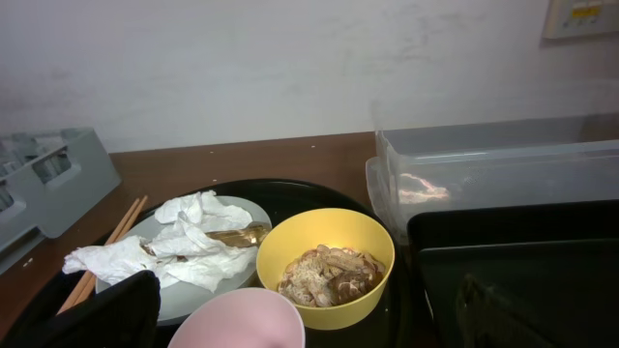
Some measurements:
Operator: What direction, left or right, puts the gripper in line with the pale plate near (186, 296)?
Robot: left
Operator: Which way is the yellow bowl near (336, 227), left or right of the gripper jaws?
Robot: right
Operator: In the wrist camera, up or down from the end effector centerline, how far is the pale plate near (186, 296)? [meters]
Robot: 0.17 down
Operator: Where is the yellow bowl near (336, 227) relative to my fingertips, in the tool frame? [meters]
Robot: 0.03 right; 0.11 down; 0.20 forward
